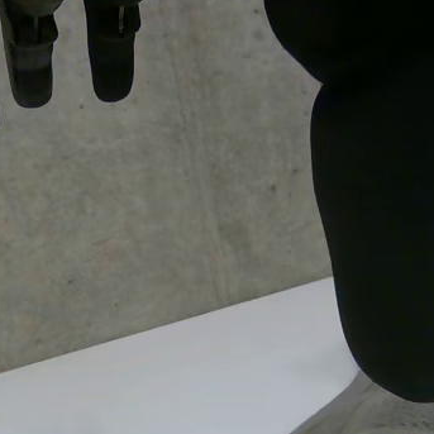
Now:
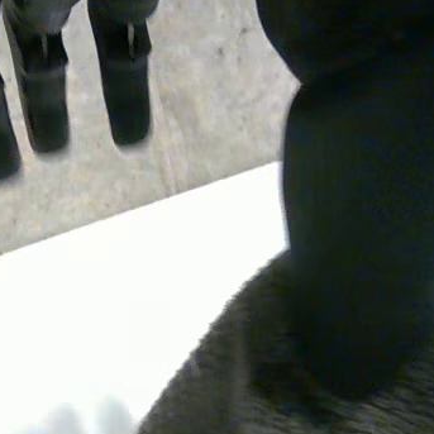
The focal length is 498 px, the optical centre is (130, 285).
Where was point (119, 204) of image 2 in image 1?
[179, 313]
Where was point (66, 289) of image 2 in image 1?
[125, 397]
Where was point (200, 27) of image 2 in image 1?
[256, 170]
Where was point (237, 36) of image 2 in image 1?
[288, 176]
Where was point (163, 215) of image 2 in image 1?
[213, 329]
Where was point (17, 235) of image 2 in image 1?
[90, 336]
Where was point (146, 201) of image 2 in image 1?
[200, 311]
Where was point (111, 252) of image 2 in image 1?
[165, 363]
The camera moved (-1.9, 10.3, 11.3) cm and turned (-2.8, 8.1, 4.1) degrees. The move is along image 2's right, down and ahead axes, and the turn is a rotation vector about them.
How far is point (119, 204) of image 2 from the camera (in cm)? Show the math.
Match in image 1: (179, 313)
Lens distortion: small
Without the rotation = (179, 313) rotated by (2.8, -8.1, -4.1) degrees = (109, 288)
Shift in y = 288 − 204 = 84 px
Pixels from centre = 288 − 285 = 3 px
Depth = (focal length × move down − pixels from centre × move ahead) ÷ shift = (498 × 10.3 − 3 × 11.3) ÷ 84 = (5129.4 − 33.9) ÷ 84 = 5095.5 ÷ 84 = 60.7 cm
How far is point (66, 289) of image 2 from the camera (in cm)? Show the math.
Match in image 1: (125, 397)
Lens distortion: small
Without the rotation = (125, 397) rotated by (2.8, -8.1, -4.1) degrees = (62, 375)
Shift in y = 375 − 289 = 86 px
Pixels from centre = 375 − 285 = 90 px
Depth = (focal length × move down − pixels from centre × move ahead) ÷ shift = (498 × 10.3 − 90 × 11.3) ÷ 86 = (5129.4 − 1017) ÷ 86 = 4112.4 ÷ 86 = 47.8 cm
